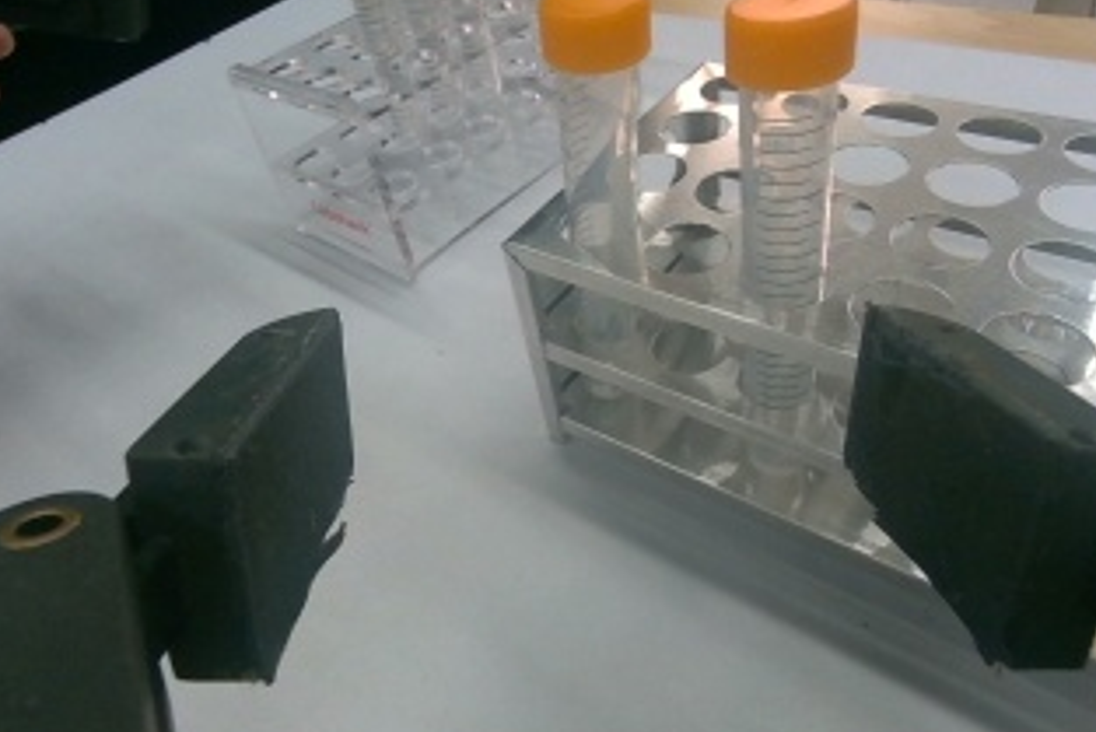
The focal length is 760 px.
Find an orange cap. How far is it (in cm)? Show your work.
Pixel: (789, 22)
Edge pixels: (726, 35), (856, 35)
Span in the image = 856 - 726 = 130 px
Actual span: about 2.0 cm
Depth = focal length * actual span / span in the image = 760 * 2.0 / 130 = 11.7 cm
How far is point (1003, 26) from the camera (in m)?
0.42
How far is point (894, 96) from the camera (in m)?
0.20
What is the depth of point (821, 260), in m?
0.15
